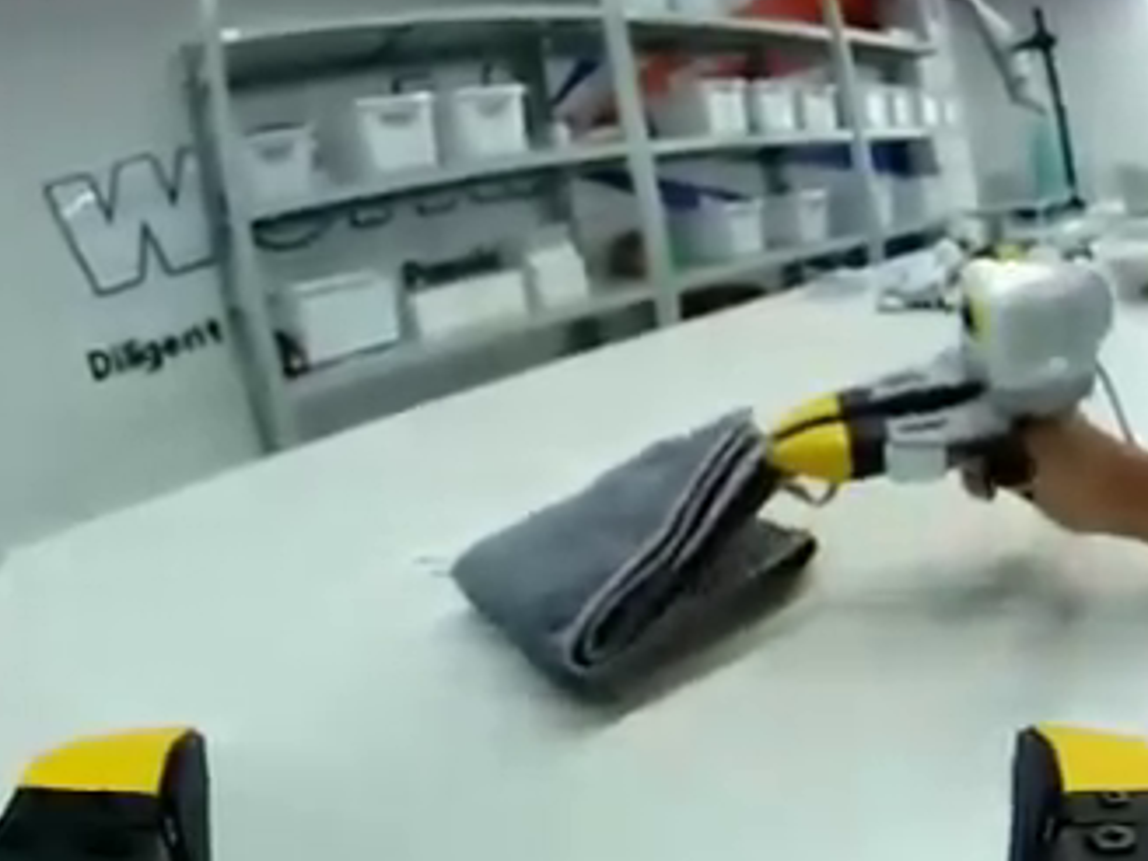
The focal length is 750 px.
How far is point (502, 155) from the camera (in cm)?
237.1
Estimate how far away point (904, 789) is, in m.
0.261
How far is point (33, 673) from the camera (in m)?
0.471
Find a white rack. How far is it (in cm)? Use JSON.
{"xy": [526, 26], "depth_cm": 253.7}
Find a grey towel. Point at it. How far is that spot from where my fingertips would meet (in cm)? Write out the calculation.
Where the fingertips would meet: at (583, 699), depth: about 12.4 cm
Grey towel: at (659, 554), depth: about 38.4 cm
Ahead = object depth - fingertip depth = 38.4 - 12.4 = 26.0 cm
Right of the fingertips: about 3.5 cm
Down from the fingertips: about 2.4 cm
Distance = sqrt(ahead^2 + right^2 + down^2) = sqrt(26.0^2 + 3.5^2 + 2.4^2) = 26.3 cm
